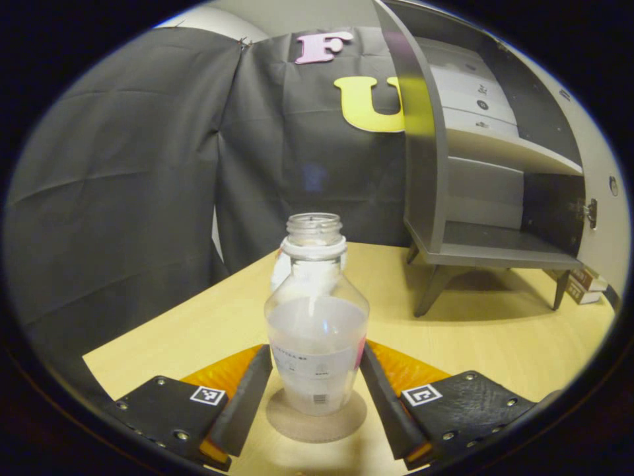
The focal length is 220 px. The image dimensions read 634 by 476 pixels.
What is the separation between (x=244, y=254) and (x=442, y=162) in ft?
2.809

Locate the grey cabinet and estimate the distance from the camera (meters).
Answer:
(428,165), 0.267 meters

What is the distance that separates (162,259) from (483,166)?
104.3 centimetres

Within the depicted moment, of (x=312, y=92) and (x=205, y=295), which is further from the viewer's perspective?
(x=312, y=92)

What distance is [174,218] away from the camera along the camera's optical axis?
624 mm

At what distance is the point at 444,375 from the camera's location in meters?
0.074

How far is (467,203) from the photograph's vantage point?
45.8cm

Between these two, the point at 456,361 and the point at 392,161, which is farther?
the point at 392,161

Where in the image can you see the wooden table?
[488,344]

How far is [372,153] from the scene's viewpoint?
25.59 inches

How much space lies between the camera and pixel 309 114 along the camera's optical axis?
67.6 cm

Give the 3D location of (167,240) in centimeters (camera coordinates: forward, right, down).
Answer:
(60.5, -52.3, 0.9)

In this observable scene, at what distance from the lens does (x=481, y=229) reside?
40.9 centimetres

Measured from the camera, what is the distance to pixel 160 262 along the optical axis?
22.82 inches

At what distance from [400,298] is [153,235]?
0.753 metres

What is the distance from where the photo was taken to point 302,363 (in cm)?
9.9

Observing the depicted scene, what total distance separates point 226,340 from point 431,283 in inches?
12.52

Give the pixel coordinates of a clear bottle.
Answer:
(316,317)

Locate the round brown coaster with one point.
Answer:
[316, 428]

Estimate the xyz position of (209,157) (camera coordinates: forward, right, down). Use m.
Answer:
(0.726, -0.437, -0.375)

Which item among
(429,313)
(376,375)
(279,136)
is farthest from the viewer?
(279,136)
